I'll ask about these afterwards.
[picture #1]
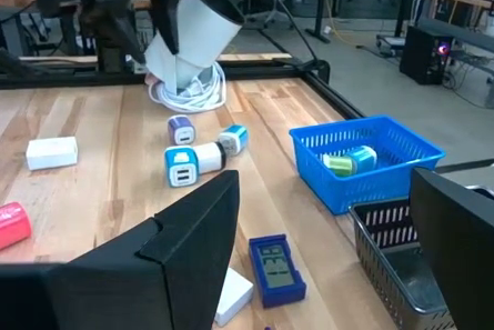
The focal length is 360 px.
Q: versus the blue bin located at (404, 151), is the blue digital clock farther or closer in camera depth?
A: closer
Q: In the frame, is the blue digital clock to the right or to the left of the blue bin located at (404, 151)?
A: left
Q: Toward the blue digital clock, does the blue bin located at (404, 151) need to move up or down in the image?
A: down
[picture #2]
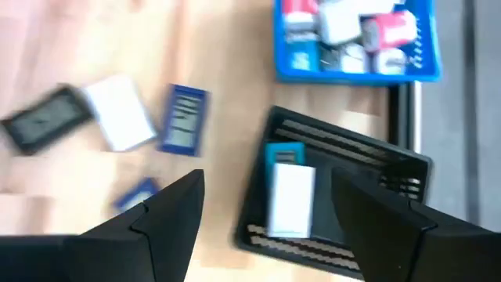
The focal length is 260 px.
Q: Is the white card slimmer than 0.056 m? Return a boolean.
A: true
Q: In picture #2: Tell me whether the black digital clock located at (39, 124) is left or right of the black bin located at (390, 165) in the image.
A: left
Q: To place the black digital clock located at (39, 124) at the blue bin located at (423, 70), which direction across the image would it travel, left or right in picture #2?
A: right
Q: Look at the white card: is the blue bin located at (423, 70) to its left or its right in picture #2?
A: right
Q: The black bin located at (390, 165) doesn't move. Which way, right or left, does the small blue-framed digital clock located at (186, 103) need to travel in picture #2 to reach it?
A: right
